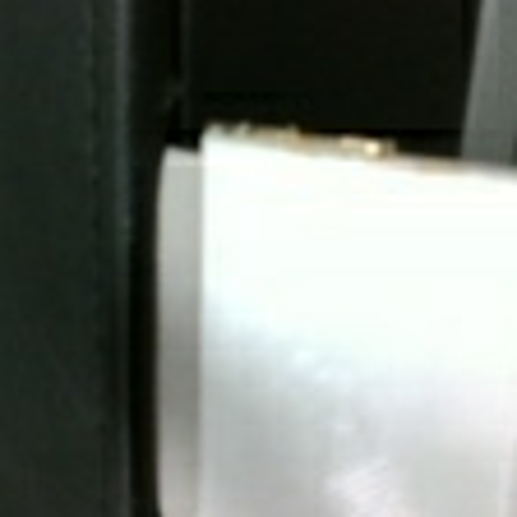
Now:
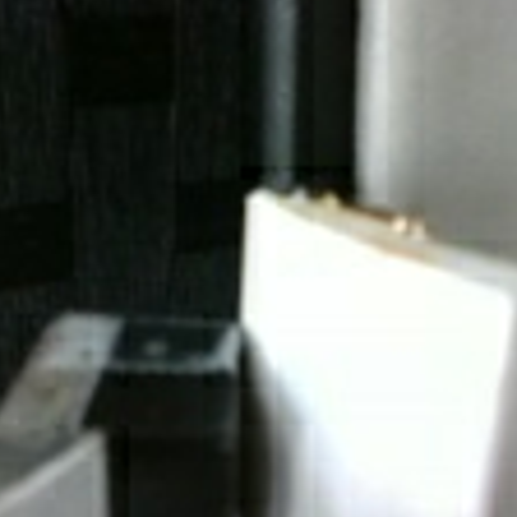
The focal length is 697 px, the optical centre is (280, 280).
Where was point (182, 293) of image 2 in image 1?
out of view
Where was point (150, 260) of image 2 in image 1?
out of view
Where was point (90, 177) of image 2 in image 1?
out of view
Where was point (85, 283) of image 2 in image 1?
out of view
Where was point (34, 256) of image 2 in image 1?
out of view
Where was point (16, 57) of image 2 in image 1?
out of view
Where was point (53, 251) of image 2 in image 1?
out of view
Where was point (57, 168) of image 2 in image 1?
out of view
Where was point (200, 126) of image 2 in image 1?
out of view
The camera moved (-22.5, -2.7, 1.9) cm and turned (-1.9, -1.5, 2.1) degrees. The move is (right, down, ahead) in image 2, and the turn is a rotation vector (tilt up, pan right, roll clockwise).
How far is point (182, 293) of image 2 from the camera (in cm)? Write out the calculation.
Same point in image 1: out of view, so can't triangulate
Estimated depth: about 27.6 cm
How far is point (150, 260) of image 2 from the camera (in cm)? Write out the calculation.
Same point in image 1: out of view, so can't triangulate
Estimated depth: about 26.2 cm
